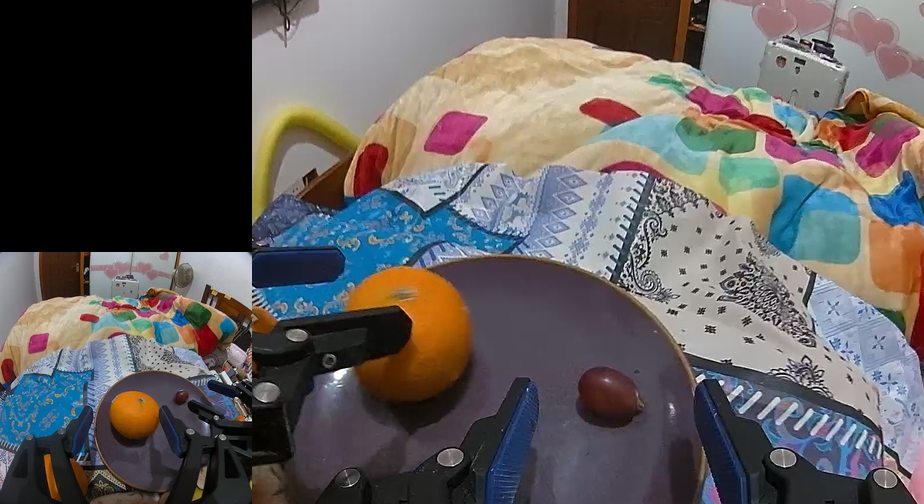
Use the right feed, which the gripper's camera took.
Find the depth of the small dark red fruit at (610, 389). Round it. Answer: Depth: 0.15 meters.
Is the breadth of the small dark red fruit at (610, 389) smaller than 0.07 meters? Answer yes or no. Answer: Yes.
